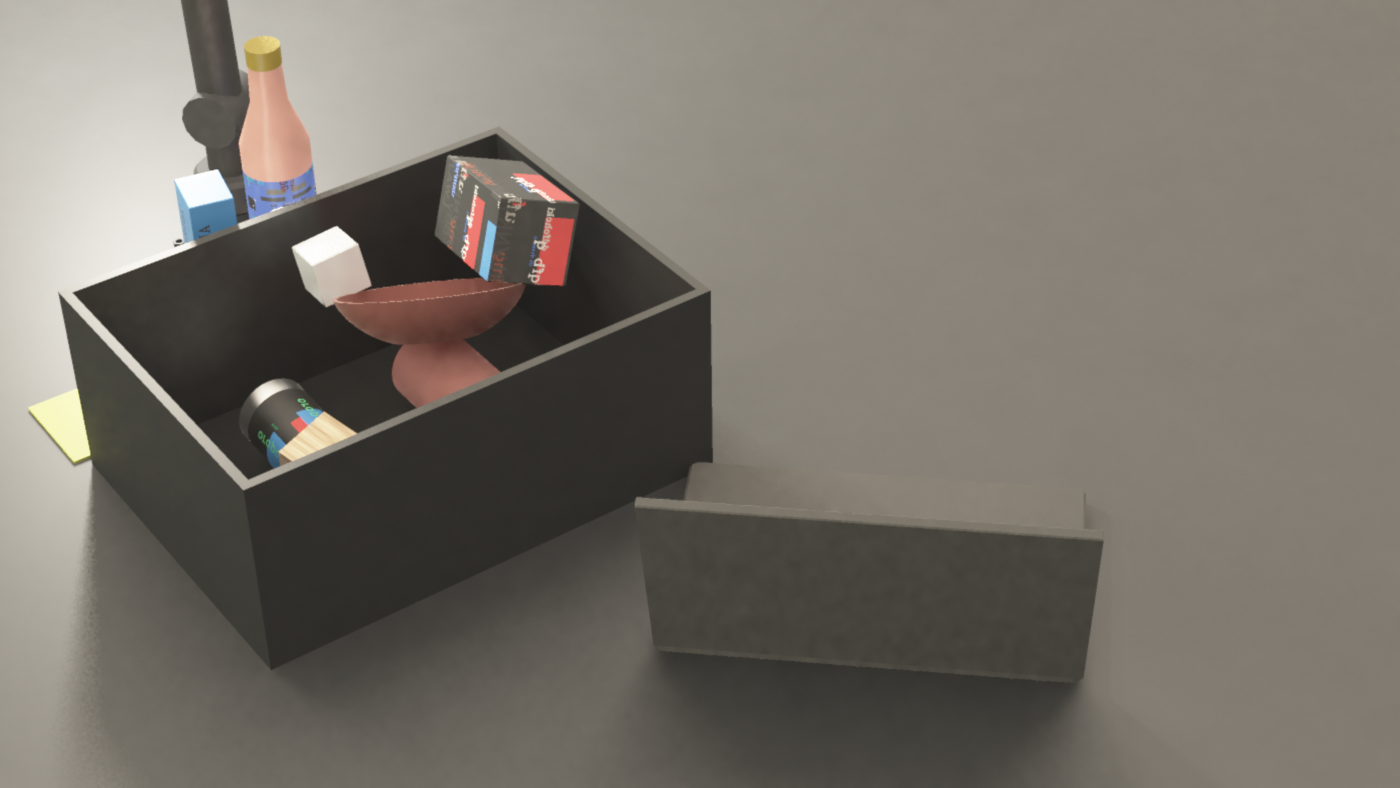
[request] So how far away from us is the bowl at (430,312) in this picture in m? Round it. Leave out the unit.
[reply] 2.0
[request] Is the spot at pixel (801,148) in front of the block at (331,266), as seen from the camera? Write 1 for yes and 0 for no.
[reply] 0
[request] Compute the depth of the box at (506,221) in camera coordinates. Measure in m. Round it. Leave out the unit.
[reply] 2.0
[request] Tell me if the spot at pixel (758,768) is farther away than the spot at pixel (1230,191). Write 1 for yes and 0 for no.
[reply] 0
[request] What's the distance to the laptop at (872,571) from the camera position in m? Round it. Leave out the unit.
[reply] 1.8
